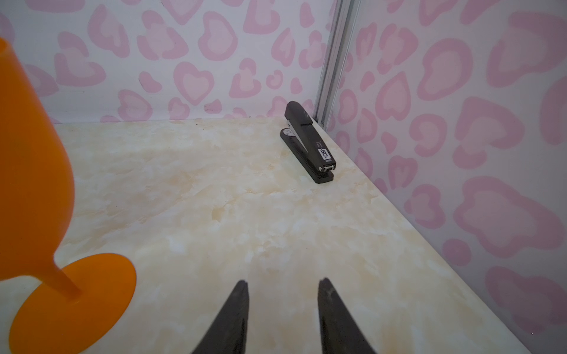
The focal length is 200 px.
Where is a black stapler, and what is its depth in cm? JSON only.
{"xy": [308, 144], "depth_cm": 31.1}
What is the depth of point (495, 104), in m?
0.226
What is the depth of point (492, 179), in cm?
23.4
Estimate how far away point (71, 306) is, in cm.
15.4
